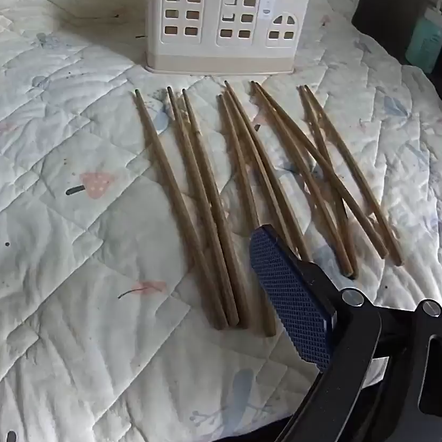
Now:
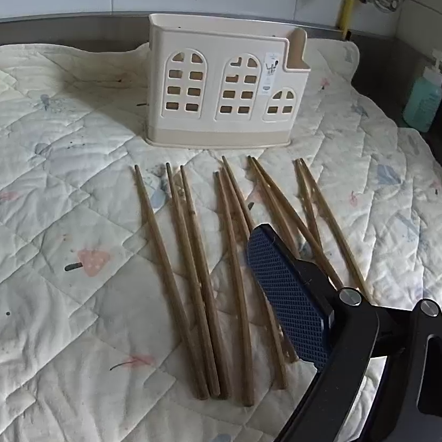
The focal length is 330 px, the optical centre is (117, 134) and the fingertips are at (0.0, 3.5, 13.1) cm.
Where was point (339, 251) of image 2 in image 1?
[351, 175]
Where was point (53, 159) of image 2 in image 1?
[52, 89]
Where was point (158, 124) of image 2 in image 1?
[158, 50]
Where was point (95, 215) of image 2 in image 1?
[97, 139]
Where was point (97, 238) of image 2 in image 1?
[100, 160]
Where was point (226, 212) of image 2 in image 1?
[232, 133]
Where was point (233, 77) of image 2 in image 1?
out of view
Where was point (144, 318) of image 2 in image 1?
[153, 241]
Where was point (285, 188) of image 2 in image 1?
[291, 112]
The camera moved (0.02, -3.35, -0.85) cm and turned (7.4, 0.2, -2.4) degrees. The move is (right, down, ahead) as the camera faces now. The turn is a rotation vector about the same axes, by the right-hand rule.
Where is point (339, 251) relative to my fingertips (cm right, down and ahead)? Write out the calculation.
Match in image 1: (351, 175)
Lens distortion: too large to triangulate
Estimated depth ≈ 24.5 cm
Right of the camera ≈ 21.0 cm
Down from the camera ≈ 11.1 cm
Offset = (right, down, depth) - fingertips = (21.0, 11.1, 24.5) - (0.0, 3.5, 13.1) = (21.0, 7.6, 11.4) cm
Between the fingers? no
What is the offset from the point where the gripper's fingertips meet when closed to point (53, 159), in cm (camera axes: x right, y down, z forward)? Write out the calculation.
Match in image 1: (52, 89)
Lens distortion: small
Without the rotation = (52, 89) rotated by (-7.4, -0.2, 2.4) degrees = (52, 129)
Shift in y = 129 - 159 = -30 px
Pixels from centre = 129 - 134 = -5 px
Depth = (focal length * move down - pixels from centre * move ahead) / shift = (330 * (-3.35) - (-5) * (-0.85)) / (-30) = (-1105.5 - 4.25) / (-30) = -1109.75 / (-30) = 37.0 cm
Right of the camera = (x - centre x) * depth / focal length = (53 - 117) * 37.0 / 330 = -7.2 cm
Down from the camera = (y - centre y) * depth / focal length = (159 - 134) * 37.0 / 330 = 2.8 cm
Offset = (right, down, depth) - fingertips = (-7.2, 2.8, 37.0) - (0.0, 3.5, 13.1) = (-7.2, -0.7, 23.9) cm
Between the fingers? no
